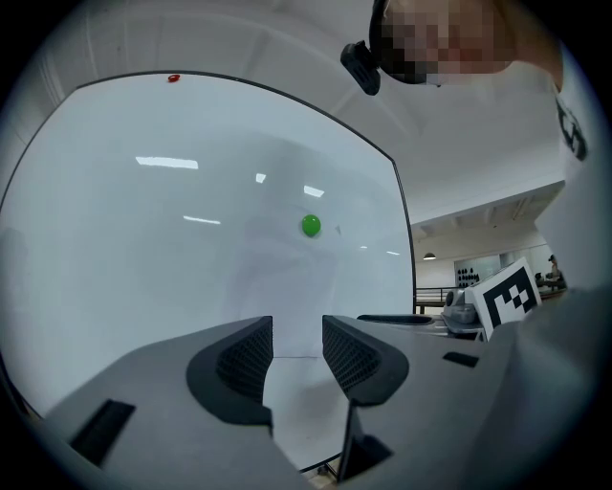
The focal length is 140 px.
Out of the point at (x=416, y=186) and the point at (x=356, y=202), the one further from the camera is the point at (x=416, y=186).
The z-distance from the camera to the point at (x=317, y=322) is 0.193m.
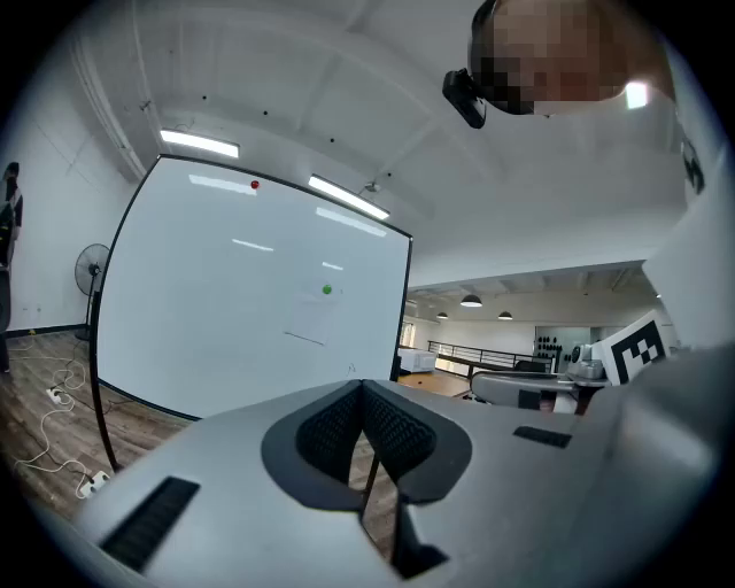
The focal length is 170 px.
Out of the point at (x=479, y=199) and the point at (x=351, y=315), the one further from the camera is the point at (x=479, y=199).
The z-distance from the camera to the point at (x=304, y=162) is 2.345m.
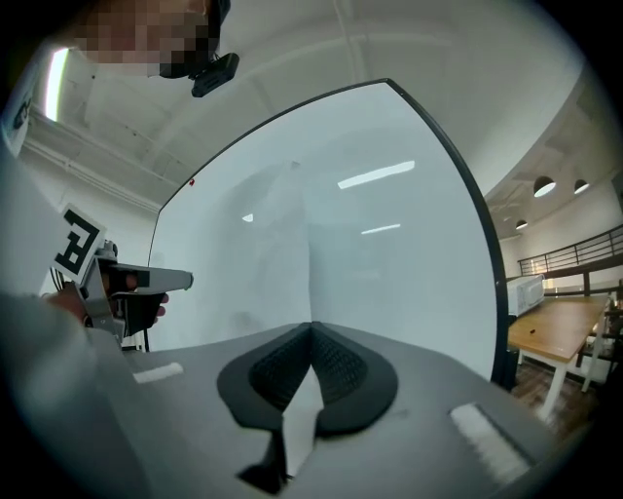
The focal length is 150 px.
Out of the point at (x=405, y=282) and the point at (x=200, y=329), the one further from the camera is the point at (x=200, y=329).
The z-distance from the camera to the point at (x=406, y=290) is 0.143m.
